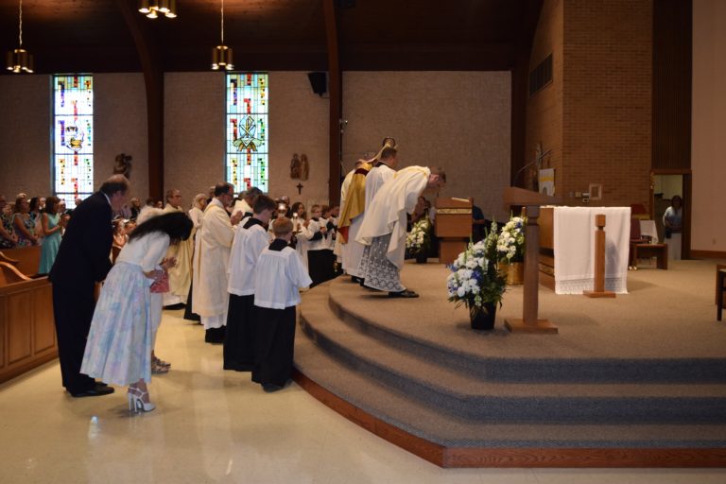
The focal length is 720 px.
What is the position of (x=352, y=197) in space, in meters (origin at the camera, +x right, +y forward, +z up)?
(-0.12, 7.94, 0.50)

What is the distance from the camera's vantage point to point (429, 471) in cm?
394

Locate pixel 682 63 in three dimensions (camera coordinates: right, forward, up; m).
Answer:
(6.21, 13.95, 3.46)

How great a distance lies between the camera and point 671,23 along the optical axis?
13930 millimetres

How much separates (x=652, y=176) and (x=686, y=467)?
35.1 ft

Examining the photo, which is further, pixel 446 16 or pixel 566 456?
pixel 446 16

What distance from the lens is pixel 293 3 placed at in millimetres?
14898

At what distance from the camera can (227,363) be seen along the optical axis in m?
6.19

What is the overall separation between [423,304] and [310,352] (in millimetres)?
1132

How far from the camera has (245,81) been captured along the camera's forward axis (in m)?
16.6

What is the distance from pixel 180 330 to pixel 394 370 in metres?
3.97

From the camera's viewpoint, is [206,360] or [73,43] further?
[73,43]

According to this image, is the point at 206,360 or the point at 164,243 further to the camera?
the point at 206,360

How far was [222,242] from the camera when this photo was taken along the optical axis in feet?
24.1

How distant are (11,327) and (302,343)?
2.48 meters

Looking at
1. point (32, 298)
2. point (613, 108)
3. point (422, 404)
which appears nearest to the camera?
point (422, 404)

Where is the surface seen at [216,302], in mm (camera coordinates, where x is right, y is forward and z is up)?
(-1491, 7340, -622)

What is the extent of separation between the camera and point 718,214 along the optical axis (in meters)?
13.8

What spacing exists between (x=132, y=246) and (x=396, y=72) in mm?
12124

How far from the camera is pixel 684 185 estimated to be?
14.0 meters

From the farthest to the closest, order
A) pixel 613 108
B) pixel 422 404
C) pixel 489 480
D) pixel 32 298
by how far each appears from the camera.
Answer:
pixel 613 108, pixel 32 298, pixel 422 404, pixel 489 480

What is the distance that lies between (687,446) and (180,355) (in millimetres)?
4547

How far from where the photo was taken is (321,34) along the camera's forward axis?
15.7 metres
